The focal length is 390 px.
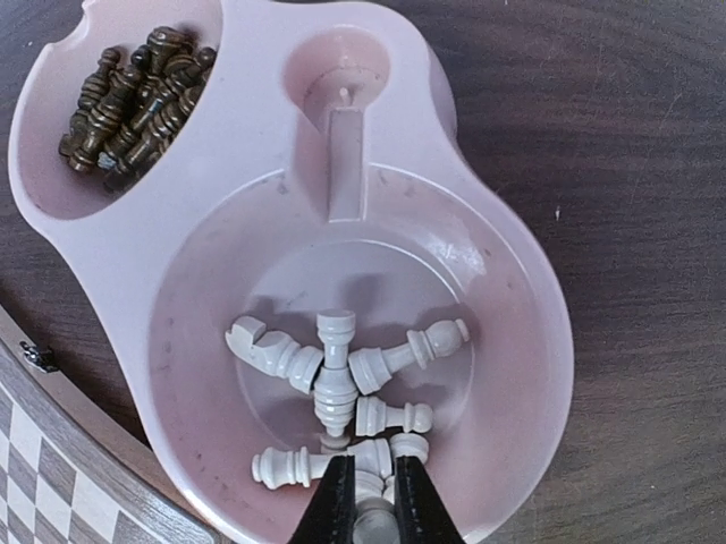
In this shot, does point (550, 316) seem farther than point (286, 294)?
No

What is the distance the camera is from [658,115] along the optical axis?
0.469 ft

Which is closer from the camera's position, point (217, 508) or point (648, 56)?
point (217, 508)

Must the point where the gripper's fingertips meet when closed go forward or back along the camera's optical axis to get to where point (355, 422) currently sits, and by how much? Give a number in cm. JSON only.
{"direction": "forward", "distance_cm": 3.9}

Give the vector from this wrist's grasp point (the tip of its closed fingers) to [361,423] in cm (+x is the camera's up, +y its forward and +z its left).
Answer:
(0.1, 3.3, 0.4)

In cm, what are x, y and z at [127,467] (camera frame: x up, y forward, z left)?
(-9.2, 13.7, 11.1)

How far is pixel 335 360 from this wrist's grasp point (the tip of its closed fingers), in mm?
43

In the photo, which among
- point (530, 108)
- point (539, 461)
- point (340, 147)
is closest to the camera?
point (539, 461)

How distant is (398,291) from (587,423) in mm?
101

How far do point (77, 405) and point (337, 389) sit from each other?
0.14 meters

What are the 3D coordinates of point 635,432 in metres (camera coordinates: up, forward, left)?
(-0.074, 0.134, -0.121)

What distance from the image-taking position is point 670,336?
0.444ft

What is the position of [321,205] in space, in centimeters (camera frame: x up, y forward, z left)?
(2.1, 12.7, 1.6)

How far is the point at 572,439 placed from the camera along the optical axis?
138 mm

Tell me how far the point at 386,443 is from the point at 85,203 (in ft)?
0.54

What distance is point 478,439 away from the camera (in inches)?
4.72

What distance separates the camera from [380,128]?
0.338 feet

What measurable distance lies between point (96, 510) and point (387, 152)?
0.693ft

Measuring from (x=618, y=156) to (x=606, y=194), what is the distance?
21 millimetres

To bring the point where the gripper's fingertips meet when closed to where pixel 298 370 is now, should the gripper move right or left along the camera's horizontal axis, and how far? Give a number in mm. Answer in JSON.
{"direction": "left", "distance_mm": 25}

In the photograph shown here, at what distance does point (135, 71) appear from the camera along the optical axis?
0.14 m

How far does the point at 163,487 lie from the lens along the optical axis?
13.5 cm

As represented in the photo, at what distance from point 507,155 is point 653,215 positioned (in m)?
0.07

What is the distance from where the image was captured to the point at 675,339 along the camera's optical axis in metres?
0.14

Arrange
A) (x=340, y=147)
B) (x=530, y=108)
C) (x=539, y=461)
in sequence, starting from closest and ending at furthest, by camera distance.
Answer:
1. (x=539, y=461)
2. (x=340, y=147)
3. (x=530, y=108)

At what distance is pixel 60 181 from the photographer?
5.57 inches

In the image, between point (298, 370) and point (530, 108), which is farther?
point (530, 108)
